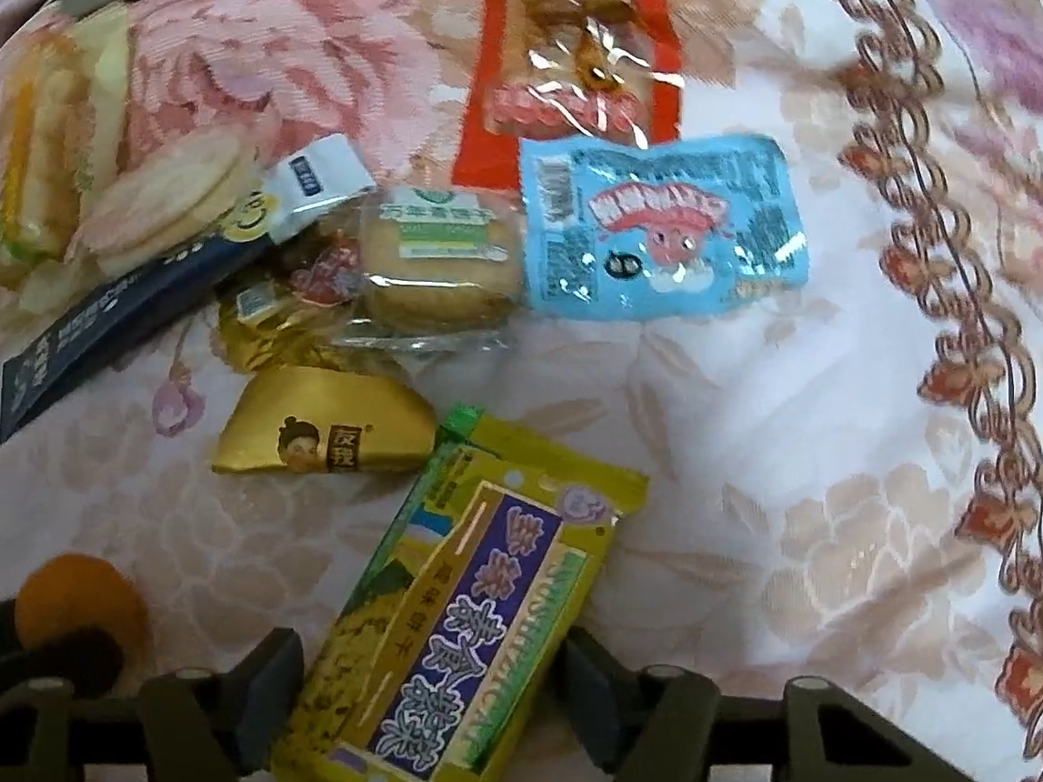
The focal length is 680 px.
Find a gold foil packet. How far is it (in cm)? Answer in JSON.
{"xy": [322, 436], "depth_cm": 18.3}
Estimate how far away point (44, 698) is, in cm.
7.8
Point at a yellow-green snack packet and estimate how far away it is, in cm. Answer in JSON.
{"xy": [453, 631], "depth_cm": 14.4}
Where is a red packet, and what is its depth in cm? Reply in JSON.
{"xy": [571, 23], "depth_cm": 18.5}
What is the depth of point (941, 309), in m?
0.172
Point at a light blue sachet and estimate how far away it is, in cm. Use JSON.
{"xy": [662, 223], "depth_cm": 18.6}
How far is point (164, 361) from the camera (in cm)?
22.2
